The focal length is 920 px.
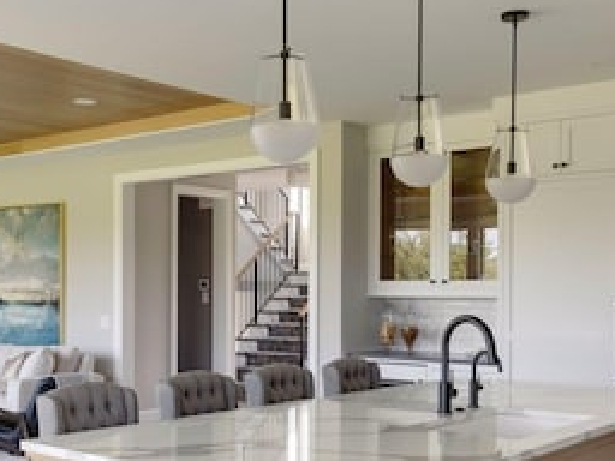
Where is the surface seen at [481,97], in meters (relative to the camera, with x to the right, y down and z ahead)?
(1.07, -0.83, 6.18)

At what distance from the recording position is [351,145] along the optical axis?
6.87 metres

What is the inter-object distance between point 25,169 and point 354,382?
5.43 metres

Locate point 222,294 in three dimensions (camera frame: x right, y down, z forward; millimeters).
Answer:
(-925, 686, 9793)

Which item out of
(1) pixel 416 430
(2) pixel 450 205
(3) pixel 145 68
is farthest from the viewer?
(2) pixel 450 205

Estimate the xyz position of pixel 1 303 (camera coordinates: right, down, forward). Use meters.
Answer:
(-3.14, 0.74, 9.03)

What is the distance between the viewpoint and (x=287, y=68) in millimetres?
3095

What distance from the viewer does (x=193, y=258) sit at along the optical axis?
31.0ft

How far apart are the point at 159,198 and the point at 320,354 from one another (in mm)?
2785

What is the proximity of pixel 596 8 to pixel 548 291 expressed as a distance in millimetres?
2100

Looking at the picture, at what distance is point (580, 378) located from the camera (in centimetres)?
583

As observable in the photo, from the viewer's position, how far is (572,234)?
19.4 feet

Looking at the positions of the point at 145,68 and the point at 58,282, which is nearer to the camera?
the point at 145,68

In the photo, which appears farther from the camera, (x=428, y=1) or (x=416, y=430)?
(x=428, y=1)

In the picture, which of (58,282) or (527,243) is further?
(58,282)

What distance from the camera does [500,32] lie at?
471 centimetres

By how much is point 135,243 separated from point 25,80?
2.87 m

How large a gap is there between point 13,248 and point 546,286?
535 cm

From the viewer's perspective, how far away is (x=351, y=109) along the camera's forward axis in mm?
6406

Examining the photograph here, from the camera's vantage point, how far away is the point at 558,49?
5046 millimetres

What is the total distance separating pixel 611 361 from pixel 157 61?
318 centimetres

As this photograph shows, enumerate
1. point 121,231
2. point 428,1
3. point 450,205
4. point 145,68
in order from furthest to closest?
point 121,231 → point 450,205 → point 145,68 → point 428,1

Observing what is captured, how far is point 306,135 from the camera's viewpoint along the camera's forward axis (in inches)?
121
